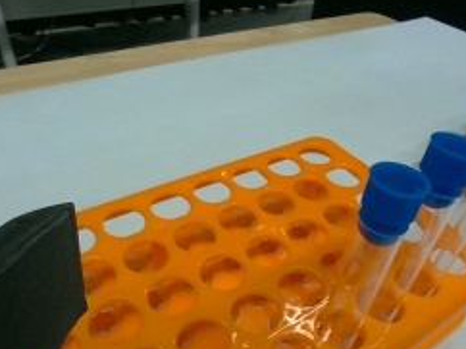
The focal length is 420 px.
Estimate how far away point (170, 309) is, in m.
0.160
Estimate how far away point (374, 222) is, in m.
0.112
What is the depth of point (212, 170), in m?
0.215
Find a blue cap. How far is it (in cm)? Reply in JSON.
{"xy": [395, 189], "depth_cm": 11.2}
